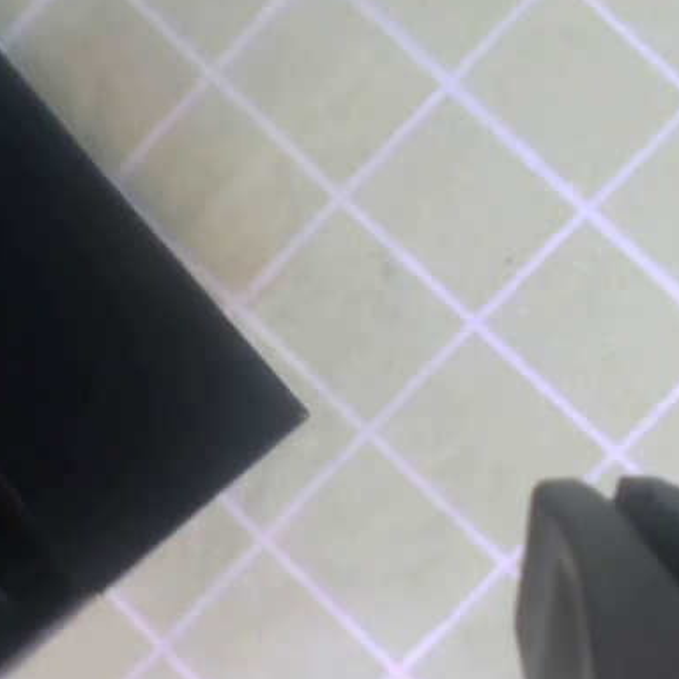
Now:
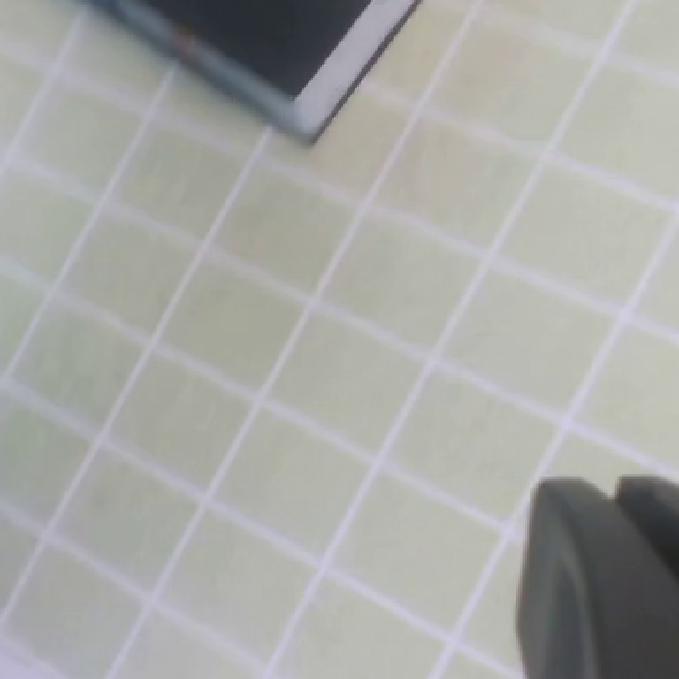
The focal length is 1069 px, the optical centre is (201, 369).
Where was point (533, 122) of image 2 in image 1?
out of view
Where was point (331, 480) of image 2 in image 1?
out of view
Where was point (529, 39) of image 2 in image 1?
out of view
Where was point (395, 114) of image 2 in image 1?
out of view
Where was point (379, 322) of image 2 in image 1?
out of view
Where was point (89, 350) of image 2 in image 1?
out of view
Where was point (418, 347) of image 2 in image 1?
out of view
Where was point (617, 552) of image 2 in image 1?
on the gripper
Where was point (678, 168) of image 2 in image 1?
out of view
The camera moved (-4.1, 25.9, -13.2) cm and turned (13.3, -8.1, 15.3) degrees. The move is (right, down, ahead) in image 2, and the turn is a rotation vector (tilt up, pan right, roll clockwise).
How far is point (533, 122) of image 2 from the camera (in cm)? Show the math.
Same point in image 1: out of view, so can't triangulate
Estimated depth ~ 37.8 cm
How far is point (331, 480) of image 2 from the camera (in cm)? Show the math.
Same point in image 1: out of view, so can't triangulate
Estimated depth ~ 37.4 cm
